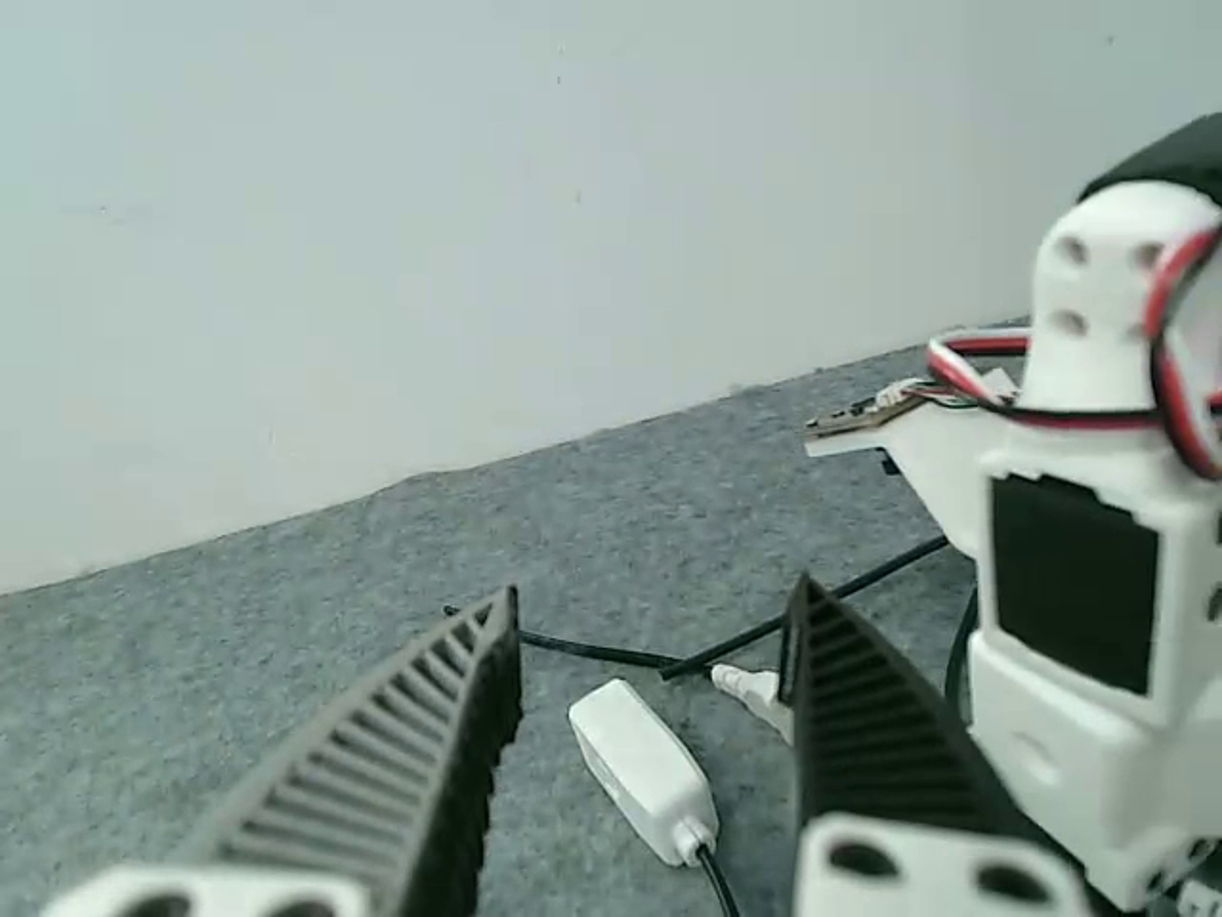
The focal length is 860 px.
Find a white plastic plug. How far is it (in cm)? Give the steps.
Position in the image: (638, 759)
Edge pixels: (589, 694), (703, 845)
Apparent span = √((703 - 589)² + (845 - 694)²) = 189 px
Actual span ≈ 5.5 cm
Distance = focal length · actual span / apparent span = 860 · 5.5 / 189 = 25.0 cm
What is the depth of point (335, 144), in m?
0.405
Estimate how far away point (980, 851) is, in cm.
7.4
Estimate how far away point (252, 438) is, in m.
0.465
